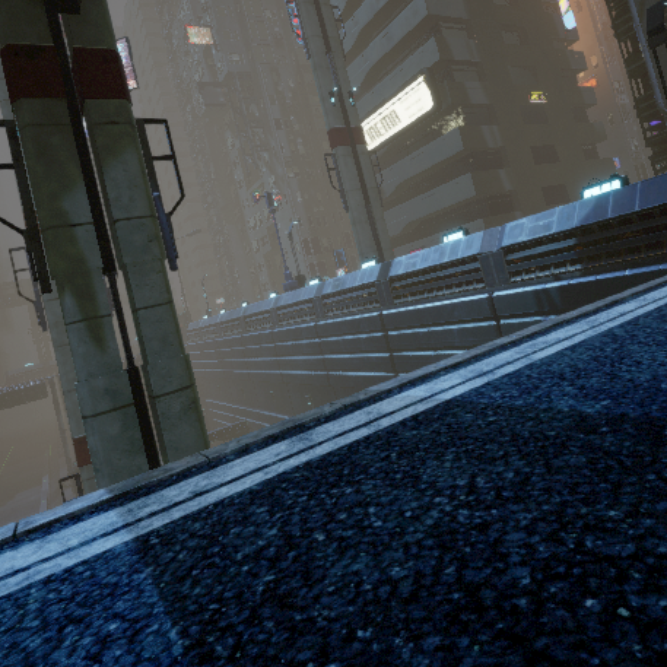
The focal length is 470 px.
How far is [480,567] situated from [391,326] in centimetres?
1919

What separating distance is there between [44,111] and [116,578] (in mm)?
9366

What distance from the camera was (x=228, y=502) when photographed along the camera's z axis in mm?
2650

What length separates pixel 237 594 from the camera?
1.78 m

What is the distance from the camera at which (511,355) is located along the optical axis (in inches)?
185

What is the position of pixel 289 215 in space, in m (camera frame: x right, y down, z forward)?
(-5.26, -14.11, 53.72)

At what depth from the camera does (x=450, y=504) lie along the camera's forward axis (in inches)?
82.0

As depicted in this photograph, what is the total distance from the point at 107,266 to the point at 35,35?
4.69 meters

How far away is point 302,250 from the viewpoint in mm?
53793

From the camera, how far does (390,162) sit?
36265 millimetres

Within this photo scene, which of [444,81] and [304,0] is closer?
[304,0]

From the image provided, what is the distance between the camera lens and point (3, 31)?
7.97 metres

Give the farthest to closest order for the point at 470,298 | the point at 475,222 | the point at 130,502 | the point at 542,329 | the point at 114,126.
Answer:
1. the point at 475,222
2. the point at 470,298
3. the point at 114,126
4. the point at 542,329
5. the point at 130,502

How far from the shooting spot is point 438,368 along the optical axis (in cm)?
480

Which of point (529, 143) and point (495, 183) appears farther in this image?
point (529, 143)

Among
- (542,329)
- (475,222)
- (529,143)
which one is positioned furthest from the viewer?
(529,143)

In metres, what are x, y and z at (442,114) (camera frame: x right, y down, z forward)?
(7.26, -14.69, 30.27)

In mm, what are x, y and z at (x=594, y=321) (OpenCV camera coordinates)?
(2891, -163, 5422)

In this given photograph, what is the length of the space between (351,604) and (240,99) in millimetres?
59066

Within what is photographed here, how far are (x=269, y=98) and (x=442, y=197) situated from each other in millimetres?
32172

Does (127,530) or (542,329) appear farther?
(542,329)

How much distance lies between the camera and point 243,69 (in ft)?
172

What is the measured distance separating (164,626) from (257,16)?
6457 cm
